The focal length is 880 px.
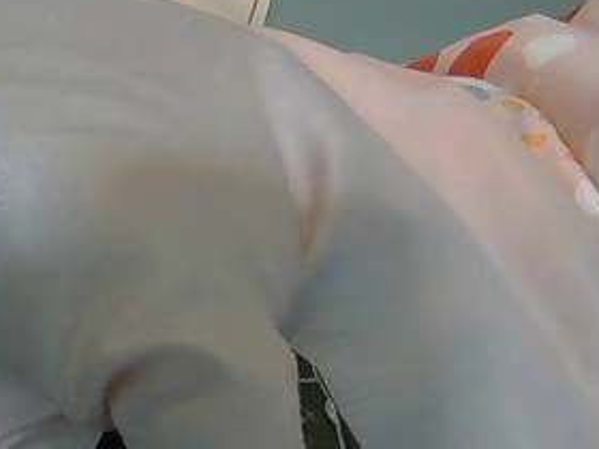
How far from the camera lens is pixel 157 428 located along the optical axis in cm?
7.2

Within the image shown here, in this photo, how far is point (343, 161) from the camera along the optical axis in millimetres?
123

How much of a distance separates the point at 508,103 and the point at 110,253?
162mm

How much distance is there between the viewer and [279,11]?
0.43 metres

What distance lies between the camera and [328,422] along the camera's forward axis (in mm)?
76

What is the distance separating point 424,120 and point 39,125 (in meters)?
0.11

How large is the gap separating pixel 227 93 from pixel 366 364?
4.4 centimetres

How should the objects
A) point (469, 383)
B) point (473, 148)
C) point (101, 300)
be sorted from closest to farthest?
point (101, 300) < point (469, 383) < point (473, 148)

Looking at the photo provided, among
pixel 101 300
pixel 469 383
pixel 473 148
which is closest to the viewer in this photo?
pixel 101 300

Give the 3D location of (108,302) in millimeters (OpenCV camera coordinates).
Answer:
(-18, 7, 80)

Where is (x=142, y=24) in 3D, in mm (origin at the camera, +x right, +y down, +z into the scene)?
(-24, -31, 135)

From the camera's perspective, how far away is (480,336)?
11.6 cm

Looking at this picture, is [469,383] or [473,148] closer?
[469,383]

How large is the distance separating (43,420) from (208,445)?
0.04m

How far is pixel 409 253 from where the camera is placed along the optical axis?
0.12m

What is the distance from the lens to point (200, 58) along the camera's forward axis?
5.17 inches

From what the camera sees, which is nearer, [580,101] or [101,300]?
[101,300]

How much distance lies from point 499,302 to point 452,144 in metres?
0.07

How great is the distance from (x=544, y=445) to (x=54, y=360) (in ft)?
0.20

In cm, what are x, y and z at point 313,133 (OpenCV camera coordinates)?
(0.2, -1.3, 12.6)

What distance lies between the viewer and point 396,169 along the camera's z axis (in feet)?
0.42

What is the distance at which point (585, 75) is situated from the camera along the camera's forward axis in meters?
0.23
